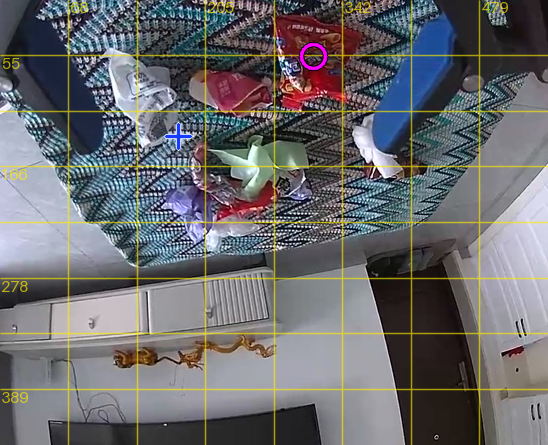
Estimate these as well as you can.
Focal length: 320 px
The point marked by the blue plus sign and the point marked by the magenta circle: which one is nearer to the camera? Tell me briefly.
Looks like the point marked by the magenta circle.

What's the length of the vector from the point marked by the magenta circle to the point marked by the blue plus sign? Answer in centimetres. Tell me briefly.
About 15.7 cm apart.

